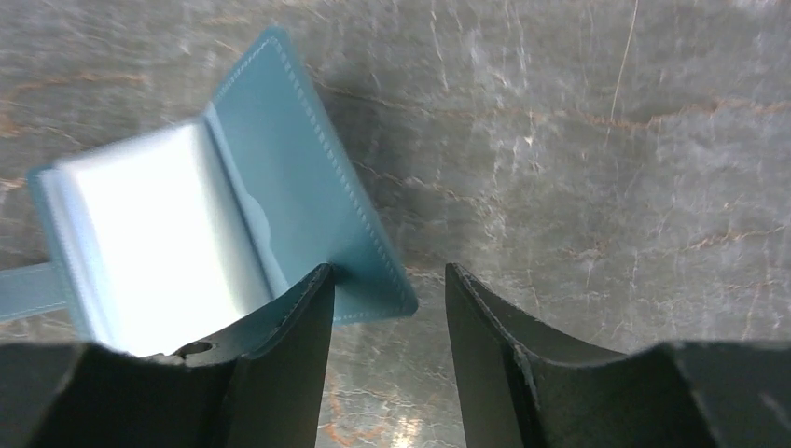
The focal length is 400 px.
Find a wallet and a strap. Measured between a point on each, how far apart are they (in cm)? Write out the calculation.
Wallet: pixel (196, 214), depth ≈ 17.4 cm
Strap: pixel (31, 296), depth ≈ 17.0 cm
Gap in the image plane ≈ 7.8 cm
Depth gap = 17.4 − 17.0 = 0.4 cm
Distance = √(gap in the image plane² + depth gap²) = √(7.8² + 0.4²) = 7.8 cm
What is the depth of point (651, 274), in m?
0.178
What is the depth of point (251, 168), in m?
0.164
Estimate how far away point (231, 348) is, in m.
0.073
